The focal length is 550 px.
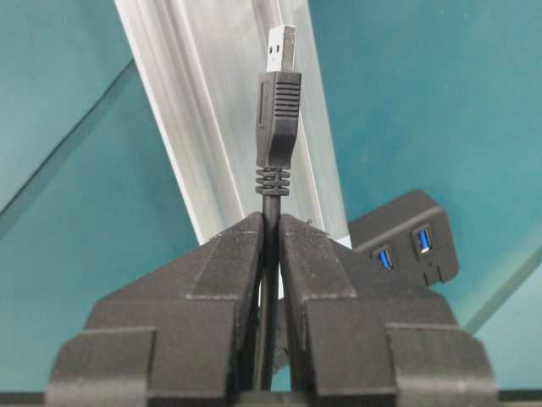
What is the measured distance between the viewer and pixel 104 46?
0.19 metres

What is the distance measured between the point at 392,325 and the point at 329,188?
5.37 inches

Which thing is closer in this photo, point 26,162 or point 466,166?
point 26,162

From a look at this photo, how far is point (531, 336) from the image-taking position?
324 millimetres

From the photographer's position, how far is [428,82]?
0.24m

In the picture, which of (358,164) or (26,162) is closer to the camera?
(26,162)

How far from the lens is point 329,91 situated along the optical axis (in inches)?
8.84

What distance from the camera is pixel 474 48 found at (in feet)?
0.77

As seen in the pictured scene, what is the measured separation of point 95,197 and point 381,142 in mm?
123

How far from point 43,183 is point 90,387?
161 mm

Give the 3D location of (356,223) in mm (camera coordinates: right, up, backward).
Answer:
(40, -5, -248)

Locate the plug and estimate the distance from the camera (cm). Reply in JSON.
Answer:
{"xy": [278, 101], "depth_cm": 14.5}

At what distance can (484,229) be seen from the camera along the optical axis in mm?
278

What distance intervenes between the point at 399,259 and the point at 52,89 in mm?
155

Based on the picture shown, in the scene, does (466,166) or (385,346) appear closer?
(385,346)

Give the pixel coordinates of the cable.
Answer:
(271,203)

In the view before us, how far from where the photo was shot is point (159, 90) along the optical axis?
0.609 feet

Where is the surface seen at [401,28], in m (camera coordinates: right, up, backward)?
(0.054, 0.074, -0.223)

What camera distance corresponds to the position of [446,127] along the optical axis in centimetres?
24.8
